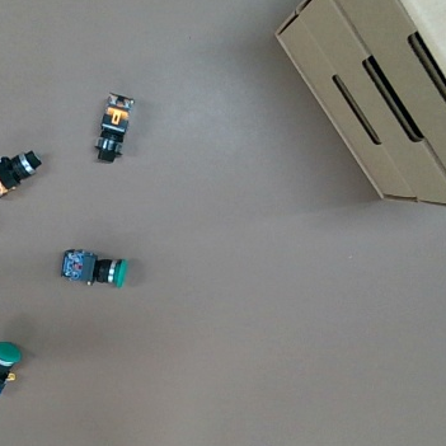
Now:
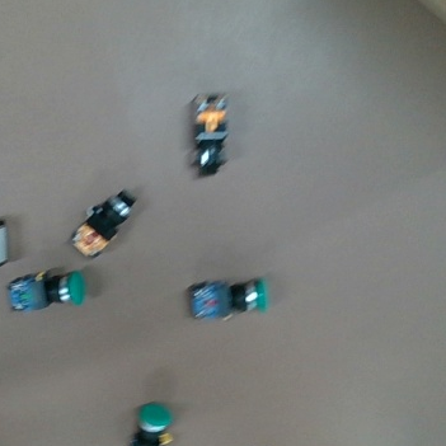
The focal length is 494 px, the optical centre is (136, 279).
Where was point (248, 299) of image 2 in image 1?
[109, 273]
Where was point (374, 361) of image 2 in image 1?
[200, 359]
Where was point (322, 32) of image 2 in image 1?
[223, 78]
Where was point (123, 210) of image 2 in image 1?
[27, 168]
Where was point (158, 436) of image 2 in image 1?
[4, 372]
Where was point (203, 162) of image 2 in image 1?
[103, 148]
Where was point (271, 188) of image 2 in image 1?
[153, 188]
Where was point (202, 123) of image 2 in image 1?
[109, 116]
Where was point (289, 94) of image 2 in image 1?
[186, 118]
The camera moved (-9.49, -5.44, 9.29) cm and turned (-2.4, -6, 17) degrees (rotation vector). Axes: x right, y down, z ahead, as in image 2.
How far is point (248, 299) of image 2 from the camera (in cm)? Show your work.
Match in image 1: (109, 273)
Lens distortion: small
With the camera's turn undone = (109, 273) rotated by (2.4, 6, -17) degrees = (156, 253)
Parallax in x = 156 - 248 = -92 px
Pixels from centre = 156 - 136 = 20 px
Depth = (focal length * move right - pixels from centre * move ahead) / parallax = (494 * (-9.49) - 20 * 9.29) / (-92) = (-4688.06 - 185.8) / (-92) = -4873.86 / (-92) = 53.0 cm
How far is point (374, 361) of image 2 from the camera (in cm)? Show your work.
Match in image 1: (200, 359)
Lens distortion: small
With the camera's turn undone = (200, 359) rotated by (2.4, 6, -17) degrees = (270, 309)
Parallax in x = 270 - 374 = -104 px
Pixels from centre = 270 - 136 = 134 px
Depth = (focal length * move right - pixels from centre * move ahead) / parallax = (494 * (-9.49) - 134 * 9.29) / (-104) = (-4688.06 - 1244.86) / (-104) = -5932.92 / (-104) = 57.0 cm
